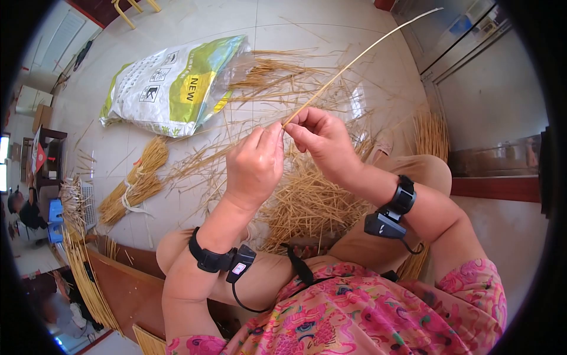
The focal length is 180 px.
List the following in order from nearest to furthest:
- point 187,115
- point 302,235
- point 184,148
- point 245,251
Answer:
point 245,251, point 302,235, point 187,115, point 184,148

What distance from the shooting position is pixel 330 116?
0.232 meters

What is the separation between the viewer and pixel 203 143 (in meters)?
0.748

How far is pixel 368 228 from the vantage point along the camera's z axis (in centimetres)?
23.5

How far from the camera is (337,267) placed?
1.182 feet

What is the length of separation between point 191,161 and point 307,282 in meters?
0.673

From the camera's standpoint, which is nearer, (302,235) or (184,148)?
(302,235)

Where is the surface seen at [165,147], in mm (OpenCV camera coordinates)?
(-511, -115, 713)

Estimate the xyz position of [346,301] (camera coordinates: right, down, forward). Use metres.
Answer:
(0.108, 0.199, 0.215)

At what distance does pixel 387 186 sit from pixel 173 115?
79.4 cm

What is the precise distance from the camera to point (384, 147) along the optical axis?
605 mm

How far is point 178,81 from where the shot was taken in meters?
0.655

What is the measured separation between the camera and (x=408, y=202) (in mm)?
206

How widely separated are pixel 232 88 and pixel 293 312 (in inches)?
31.96

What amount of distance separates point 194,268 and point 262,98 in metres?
0.686

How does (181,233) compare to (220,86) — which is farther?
(220,86)

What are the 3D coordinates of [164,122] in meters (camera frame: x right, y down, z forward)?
(-0.491, -0.217, 0.659)

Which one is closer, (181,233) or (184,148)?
(181,233)

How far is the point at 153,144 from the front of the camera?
0.700 m

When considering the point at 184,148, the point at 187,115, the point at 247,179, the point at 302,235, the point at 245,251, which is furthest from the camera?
the point at 184,148

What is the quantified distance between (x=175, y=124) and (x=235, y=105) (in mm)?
277

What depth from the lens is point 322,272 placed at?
1.171 feet

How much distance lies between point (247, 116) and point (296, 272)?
60.9cm
